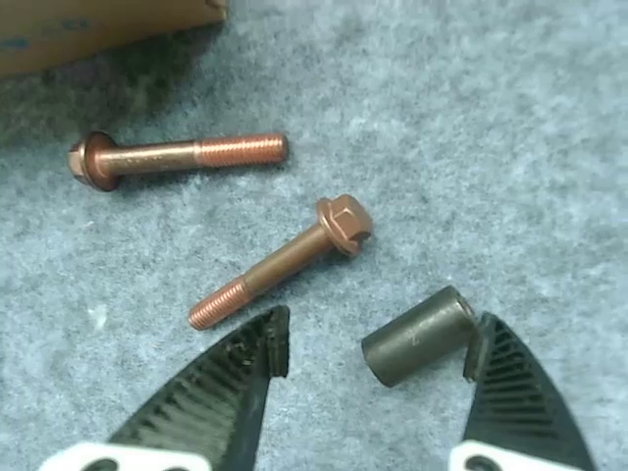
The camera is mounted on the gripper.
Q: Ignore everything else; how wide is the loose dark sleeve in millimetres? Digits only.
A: 16
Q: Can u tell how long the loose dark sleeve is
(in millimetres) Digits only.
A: 34
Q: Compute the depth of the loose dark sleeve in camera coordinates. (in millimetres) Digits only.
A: 130
